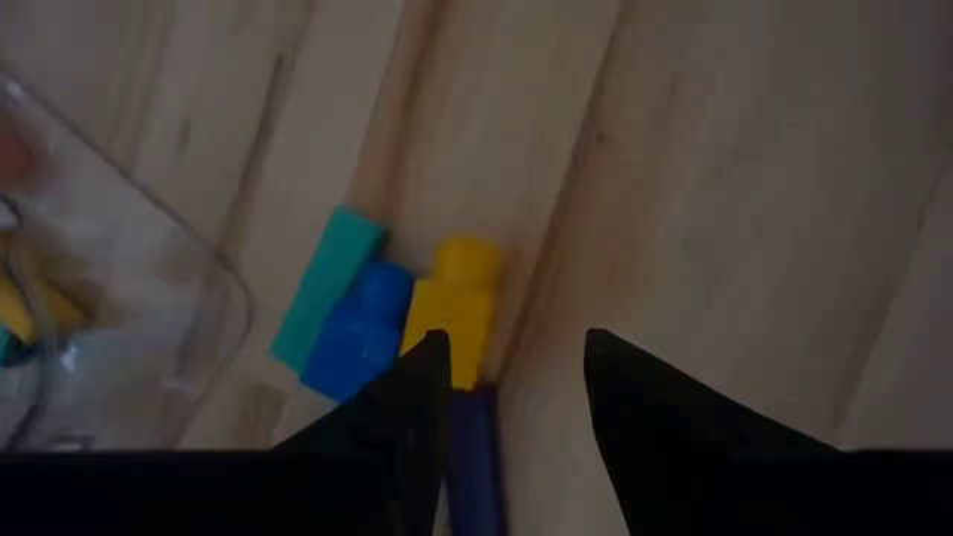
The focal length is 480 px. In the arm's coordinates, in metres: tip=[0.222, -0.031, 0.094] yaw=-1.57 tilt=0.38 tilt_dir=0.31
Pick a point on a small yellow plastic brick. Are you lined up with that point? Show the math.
Small yellow plastic brick: at (453, 304)
Spot straight below the gripper: (533, 319)
Error right in the picture ≈ -0.030 m
Error up in the picture ≈ 0.008 m
Picture right, in the arm's axes = (cos(yaw), sin(yaw)) = (cos(-1.57), sin(-1.57)) = (0.001, -1.000)
Picture up, in the arm's axes = (-sin(yaw), cos(yaw)) = (1.000, 0.001)
Move = error right × picture right + error up × picture up = -0.030 × (0.001, -1.000) + 0.008 × (1.000, 0.001) = (0.008, 0.030) m
New position = tip + move = (0.222, -0.031) + (0.008, 0.030) = (0.230, -0.001) m
Length of the move = √(0.008² + 0.030²) = 0.031 m
Lined up (within 0.02 m)? 0.031 ≥ 0.02, so no
